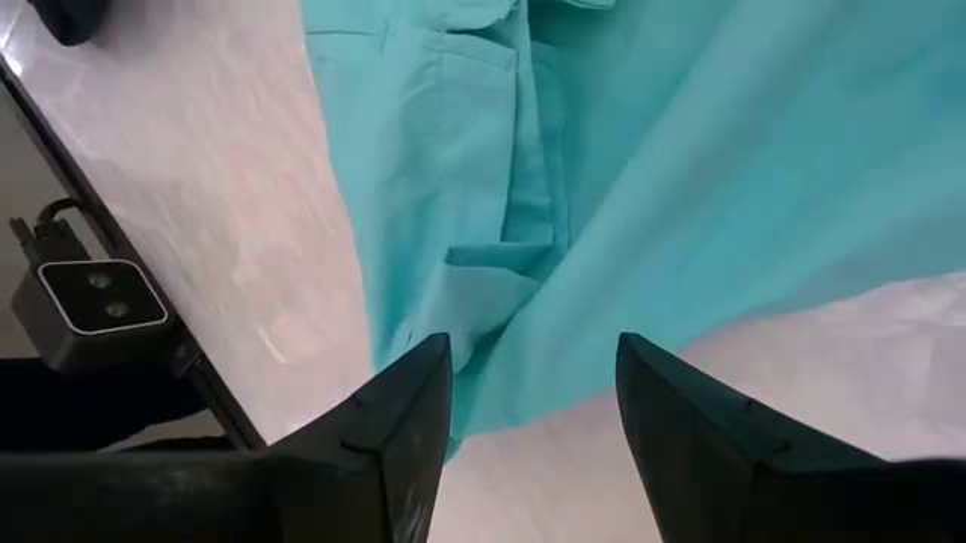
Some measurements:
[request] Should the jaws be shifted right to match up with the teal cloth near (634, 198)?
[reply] yes
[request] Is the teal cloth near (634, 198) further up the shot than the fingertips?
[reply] Yes.
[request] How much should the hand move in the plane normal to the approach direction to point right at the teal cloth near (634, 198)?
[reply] The alignment correction needed for the teal cloth near (634, 198) in the gripper's own frame is 1.4 in right and 0.9 in up.
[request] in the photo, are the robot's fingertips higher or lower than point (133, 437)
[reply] The robot's fingertips are higher in the photo.
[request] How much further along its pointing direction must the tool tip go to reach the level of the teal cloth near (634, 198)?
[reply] Measured along the approach axis, the fingertips are short of the teal cloth near (634, 198) by 2.2 in.
